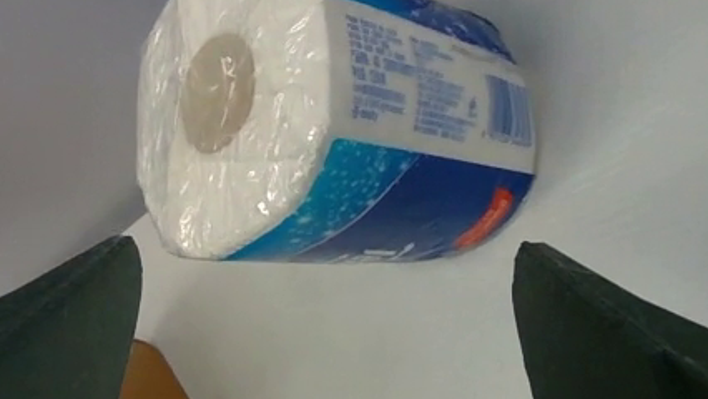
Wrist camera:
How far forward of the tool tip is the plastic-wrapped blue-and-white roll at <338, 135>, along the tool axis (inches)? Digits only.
2
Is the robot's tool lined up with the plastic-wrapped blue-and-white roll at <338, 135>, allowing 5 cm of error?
yes
